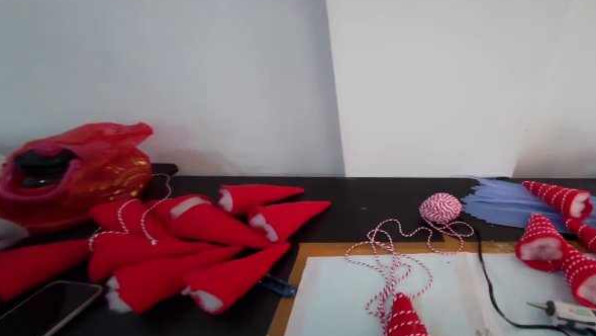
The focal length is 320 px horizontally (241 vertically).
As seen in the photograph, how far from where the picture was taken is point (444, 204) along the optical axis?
54.7 centimetres

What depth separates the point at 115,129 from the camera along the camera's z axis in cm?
85.3

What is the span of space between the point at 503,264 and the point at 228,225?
1.562 ft

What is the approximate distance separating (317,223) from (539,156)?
609mm

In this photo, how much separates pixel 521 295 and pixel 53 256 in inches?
27.69

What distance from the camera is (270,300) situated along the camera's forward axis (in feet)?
1.64

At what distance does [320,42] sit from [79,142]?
1.707 feet

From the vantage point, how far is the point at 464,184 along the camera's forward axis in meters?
0.67

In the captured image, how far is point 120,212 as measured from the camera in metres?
0.67

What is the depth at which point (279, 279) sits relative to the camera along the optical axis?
0.53 meters

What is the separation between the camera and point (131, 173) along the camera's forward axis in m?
0.81

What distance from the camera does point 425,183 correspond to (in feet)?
2.32

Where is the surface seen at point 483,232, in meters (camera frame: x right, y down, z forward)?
(0.341, 0.166, 0.526)

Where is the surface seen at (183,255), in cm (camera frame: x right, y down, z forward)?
(-15.2, 16.9, 56.1)

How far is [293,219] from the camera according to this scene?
602 millimetres

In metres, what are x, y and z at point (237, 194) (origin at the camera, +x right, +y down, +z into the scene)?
(-0.100, 0.065, 0.672)
